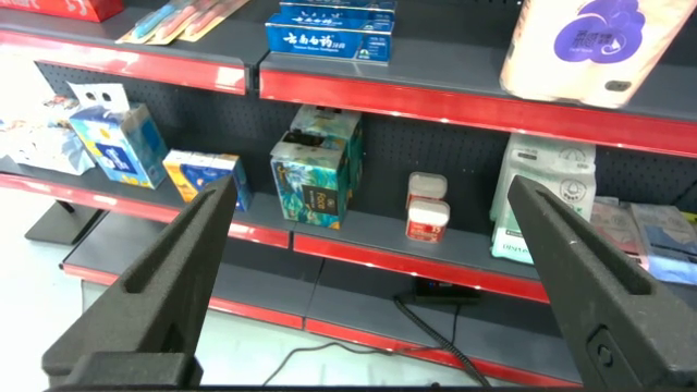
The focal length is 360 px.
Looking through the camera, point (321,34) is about 49.8 cm away.
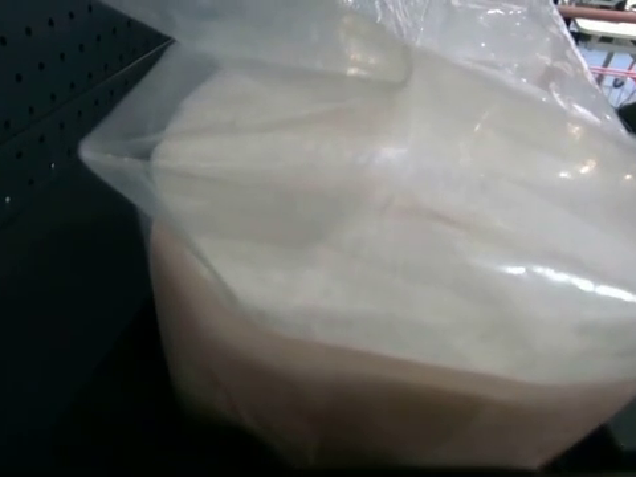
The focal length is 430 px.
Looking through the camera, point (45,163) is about 37.3 cm away.
